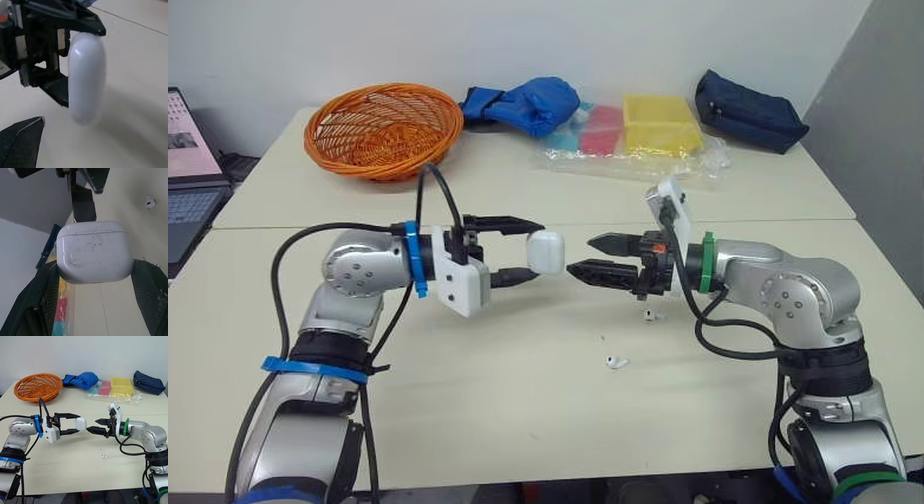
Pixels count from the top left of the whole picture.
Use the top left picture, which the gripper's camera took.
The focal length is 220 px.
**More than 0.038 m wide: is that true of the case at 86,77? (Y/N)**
N

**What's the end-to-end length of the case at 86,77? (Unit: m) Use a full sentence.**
The physical length of the case at 86,77 comes to roughly 0.054 m.

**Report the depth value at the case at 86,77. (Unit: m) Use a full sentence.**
The depth of the case at 86,77 is 0.117 m.

